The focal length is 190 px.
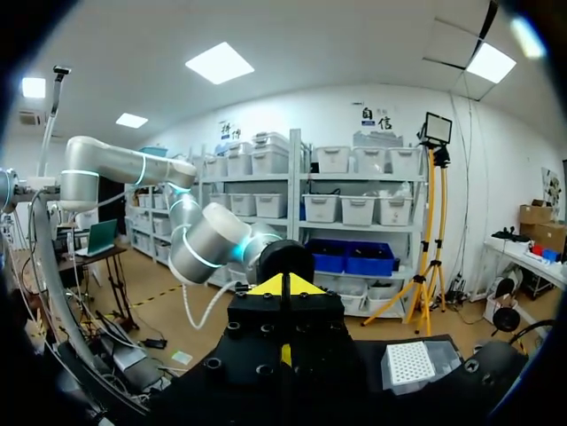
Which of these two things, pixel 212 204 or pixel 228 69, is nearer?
pixel 212 204

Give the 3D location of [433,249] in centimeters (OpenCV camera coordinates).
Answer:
(163.7, 47.4, 158.2)

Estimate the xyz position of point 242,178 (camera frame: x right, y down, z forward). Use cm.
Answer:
(-45.9, -29.1, 185.5)

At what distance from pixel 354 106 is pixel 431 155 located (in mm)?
1191

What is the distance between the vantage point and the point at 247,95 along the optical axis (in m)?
2.333

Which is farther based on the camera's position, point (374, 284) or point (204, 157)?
point (204, 157)

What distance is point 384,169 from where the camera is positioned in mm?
1480

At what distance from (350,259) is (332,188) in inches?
32.63

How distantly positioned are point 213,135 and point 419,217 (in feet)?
9.915

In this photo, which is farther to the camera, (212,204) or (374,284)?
(374,284)

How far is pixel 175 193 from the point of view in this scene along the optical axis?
0.542 meters

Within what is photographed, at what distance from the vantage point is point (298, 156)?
1.635 meters

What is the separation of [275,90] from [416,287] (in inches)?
109.66

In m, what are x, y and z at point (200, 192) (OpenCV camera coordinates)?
(-1.045, -0.184, 2.083)

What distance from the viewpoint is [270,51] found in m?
1.423

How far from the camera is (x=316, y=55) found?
4.771 feet

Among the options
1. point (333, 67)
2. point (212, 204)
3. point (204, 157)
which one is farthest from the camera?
point (204, 157)

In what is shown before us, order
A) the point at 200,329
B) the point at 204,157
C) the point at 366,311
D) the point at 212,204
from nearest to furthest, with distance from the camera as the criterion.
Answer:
the point at 212,204, the point at 200,329, the point at 366,311, the point at 204,157

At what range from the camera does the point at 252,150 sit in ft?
6.237

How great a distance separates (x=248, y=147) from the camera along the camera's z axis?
1.894 metres

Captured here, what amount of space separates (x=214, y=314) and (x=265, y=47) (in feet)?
8.905

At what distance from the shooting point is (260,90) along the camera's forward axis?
2225 mm

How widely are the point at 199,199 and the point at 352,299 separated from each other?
1.972 meters
